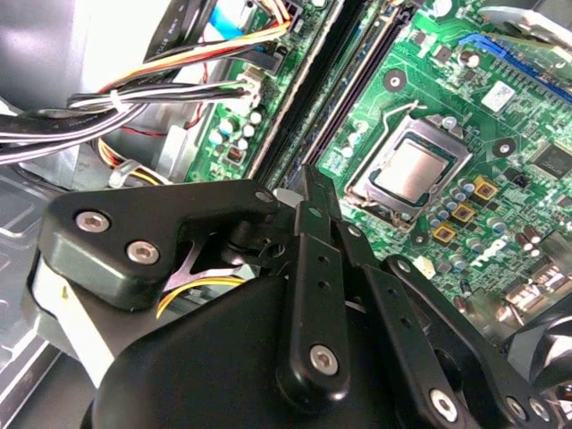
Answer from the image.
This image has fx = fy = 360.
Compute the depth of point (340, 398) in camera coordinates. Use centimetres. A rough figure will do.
About 6 cm.
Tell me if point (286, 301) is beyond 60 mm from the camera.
Yes.
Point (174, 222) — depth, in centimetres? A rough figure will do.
About 9 cm.
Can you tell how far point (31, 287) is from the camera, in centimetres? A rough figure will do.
About 8 cm.
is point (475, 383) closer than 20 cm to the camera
Yes.
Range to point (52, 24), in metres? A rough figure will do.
About 0.21 m.
